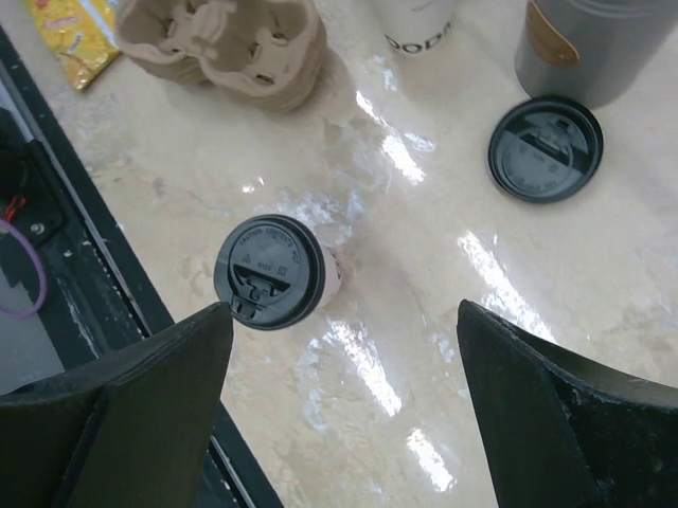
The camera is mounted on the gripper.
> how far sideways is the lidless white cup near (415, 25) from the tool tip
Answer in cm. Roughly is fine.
6 cm right
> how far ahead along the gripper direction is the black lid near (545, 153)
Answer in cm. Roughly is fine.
23 cm
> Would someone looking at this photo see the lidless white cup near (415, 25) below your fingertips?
No
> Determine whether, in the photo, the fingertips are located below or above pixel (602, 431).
Above
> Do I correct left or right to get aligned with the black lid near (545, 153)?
Right
